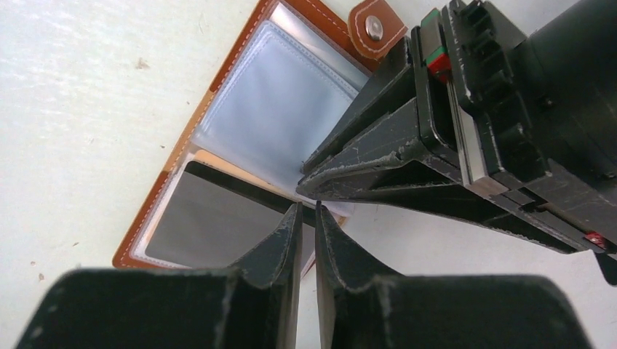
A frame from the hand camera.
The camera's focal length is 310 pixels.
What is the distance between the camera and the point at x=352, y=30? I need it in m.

Around 0.132 m.

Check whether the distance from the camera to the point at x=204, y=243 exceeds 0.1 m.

Yes.

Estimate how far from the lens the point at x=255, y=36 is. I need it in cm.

Around 12.8 cm.

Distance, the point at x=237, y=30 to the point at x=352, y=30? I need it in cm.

Around 4.9 cm.

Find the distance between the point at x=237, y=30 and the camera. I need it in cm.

Around 13.3 cm.

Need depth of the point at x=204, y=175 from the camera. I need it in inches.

Around 5.9 in.

